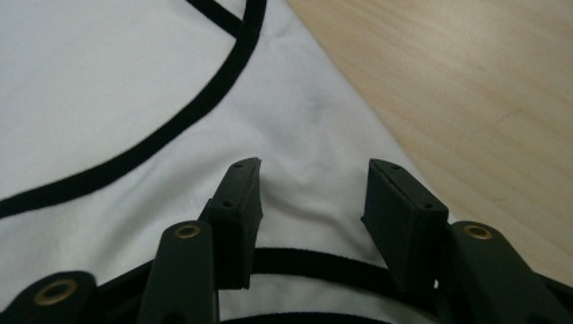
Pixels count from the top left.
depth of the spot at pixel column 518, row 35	0.15m
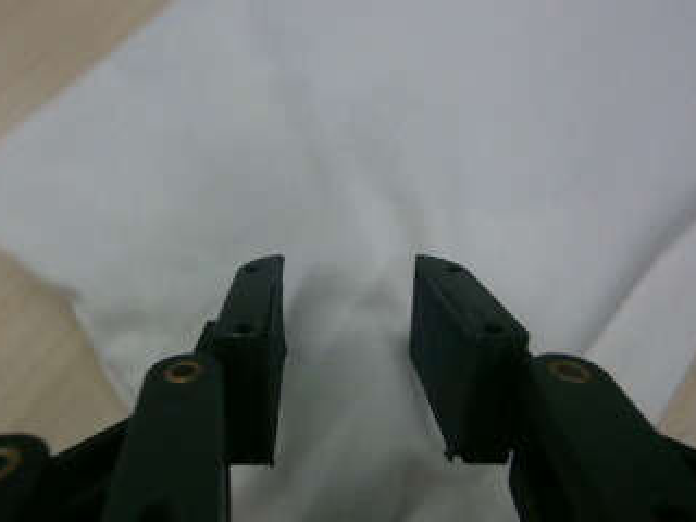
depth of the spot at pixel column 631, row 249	0.17m
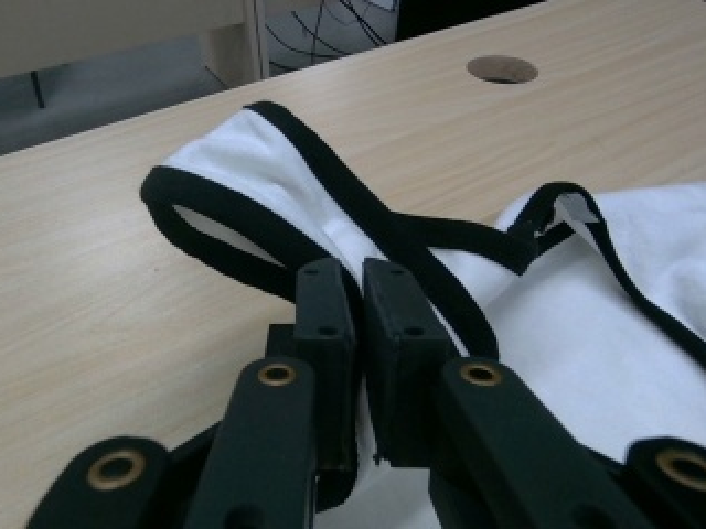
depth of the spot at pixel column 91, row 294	0.20m
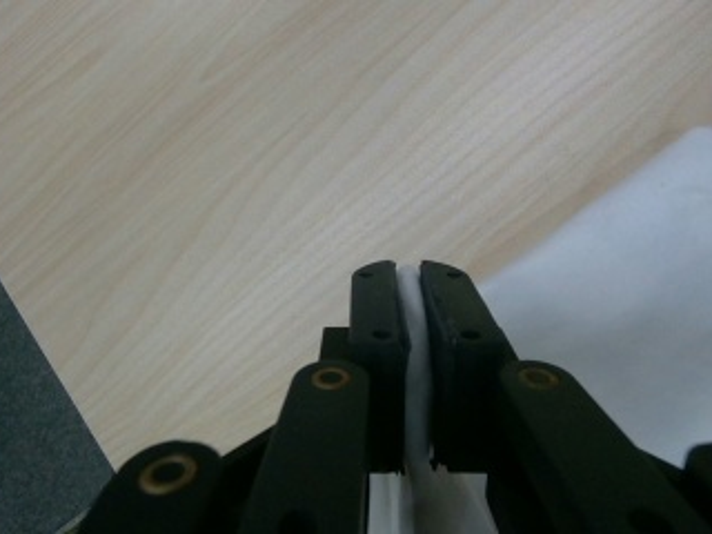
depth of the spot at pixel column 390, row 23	0.24m
